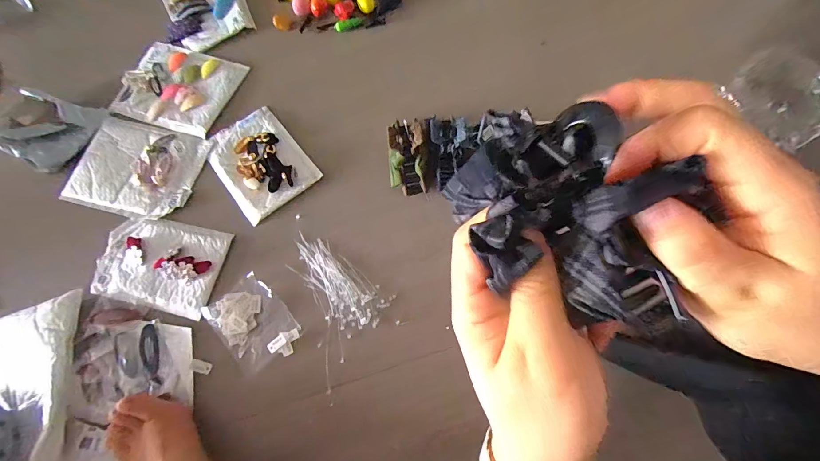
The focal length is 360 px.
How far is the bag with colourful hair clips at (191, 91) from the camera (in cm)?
60.3
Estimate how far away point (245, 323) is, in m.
0.462
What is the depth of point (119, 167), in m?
0.555
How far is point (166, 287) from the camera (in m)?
0.488
